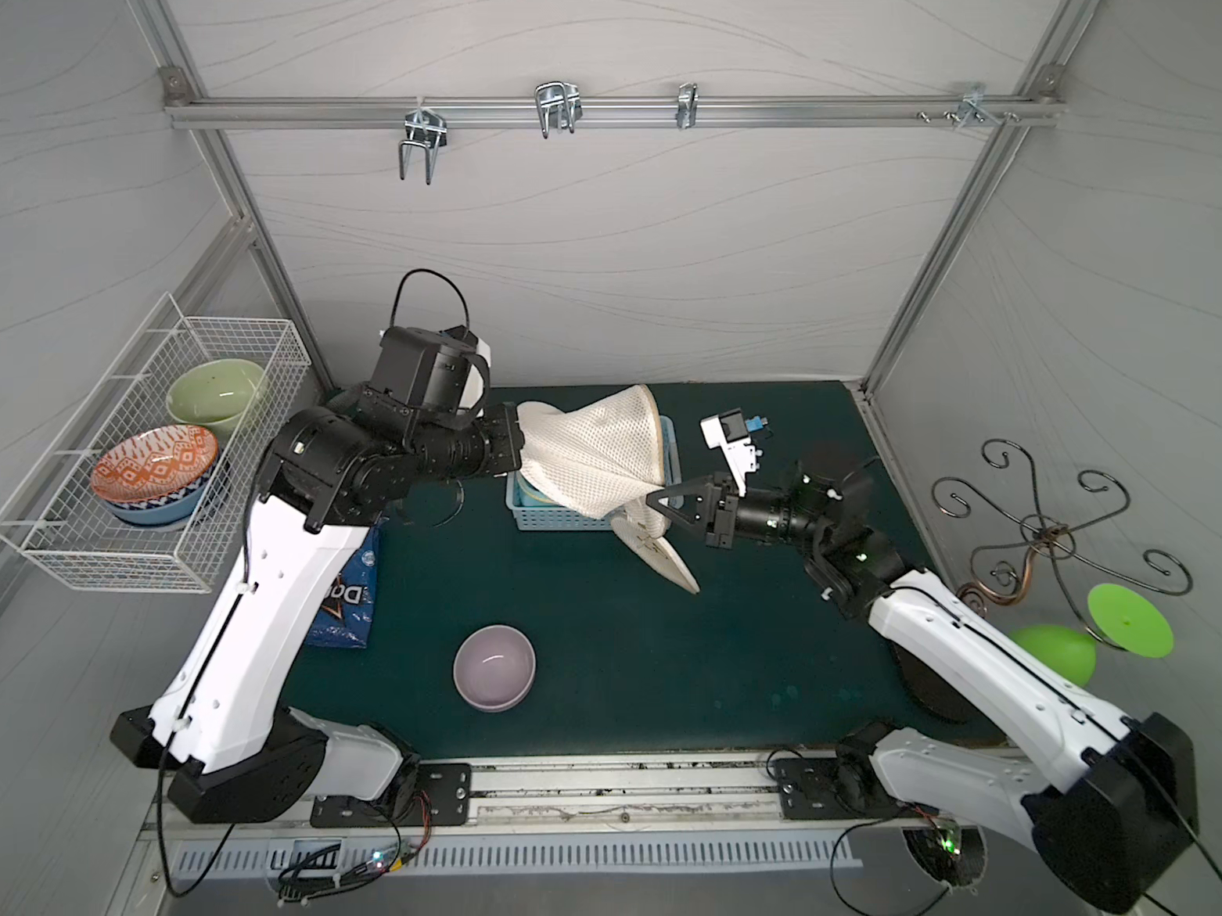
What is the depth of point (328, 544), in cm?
37.8
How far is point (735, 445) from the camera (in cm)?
62.8
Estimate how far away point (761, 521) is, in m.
0.618
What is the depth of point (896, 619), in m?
0.522
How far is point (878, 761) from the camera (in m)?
0.633
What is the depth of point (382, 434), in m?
0.434
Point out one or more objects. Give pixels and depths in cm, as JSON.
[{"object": "lilac ceramic bowl", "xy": [495, 666], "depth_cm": 85.4}, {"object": "white slotted cable duct", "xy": [573, 852], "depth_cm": 71.5}, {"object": "orange patterned bowl", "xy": [183, 454], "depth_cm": 65.9}, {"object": "green ceramic bowl", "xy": [214, 393], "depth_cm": 75.4}, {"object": "blue bowl under orange", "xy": [182, 504], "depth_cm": 58.5}]
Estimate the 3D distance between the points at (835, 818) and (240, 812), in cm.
69.4
